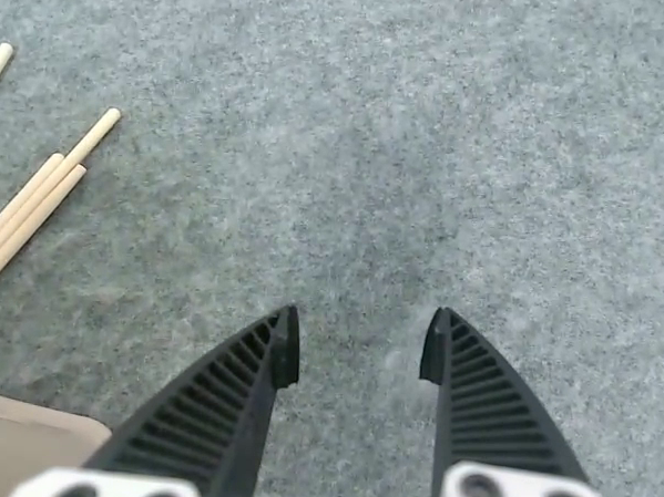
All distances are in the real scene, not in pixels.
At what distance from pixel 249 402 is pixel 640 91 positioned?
0.781ft

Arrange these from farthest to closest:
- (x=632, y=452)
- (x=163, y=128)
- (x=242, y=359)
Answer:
(x=163, y=128), (x=632, y=452), (x=242, y=359)

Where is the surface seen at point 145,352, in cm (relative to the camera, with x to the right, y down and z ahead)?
(-7.1, 4.0, 19.3)

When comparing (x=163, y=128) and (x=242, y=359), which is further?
(x=163, y=128)

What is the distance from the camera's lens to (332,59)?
0.804 ft

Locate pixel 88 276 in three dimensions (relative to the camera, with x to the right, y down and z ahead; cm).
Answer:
(-9.9, 1.1, 20.3)

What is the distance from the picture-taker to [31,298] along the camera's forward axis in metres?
0.200

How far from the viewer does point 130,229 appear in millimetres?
211

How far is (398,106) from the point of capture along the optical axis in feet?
0.771

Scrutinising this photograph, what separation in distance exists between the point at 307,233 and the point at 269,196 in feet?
0.078

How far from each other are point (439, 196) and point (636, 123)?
0.328 feet

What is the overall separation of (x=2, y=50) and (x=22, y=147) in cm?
5.7

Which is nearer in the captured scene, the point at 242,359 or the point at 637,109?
the point at 242,359

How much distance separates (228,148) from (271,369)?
13.6 cm

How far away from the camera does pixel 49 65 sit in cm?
24.0

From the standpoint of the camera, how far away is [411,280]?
206 millimetres

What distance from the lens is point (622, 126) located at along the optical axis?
23.2 cm

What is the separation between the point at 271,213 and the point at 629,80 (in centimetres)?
18.2

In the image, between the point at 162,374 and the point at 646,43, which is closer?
the point at 162,374

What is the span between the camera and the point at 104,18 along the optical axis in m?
0.252

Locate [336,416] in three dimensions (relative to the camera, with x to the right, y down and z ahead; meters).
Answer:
(0.002, 0.062, 0.186)

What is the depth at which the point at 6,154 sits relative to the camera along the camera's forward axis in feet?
0.729

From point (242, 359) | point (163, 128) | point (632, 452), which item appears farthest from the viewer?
point (163, 128)
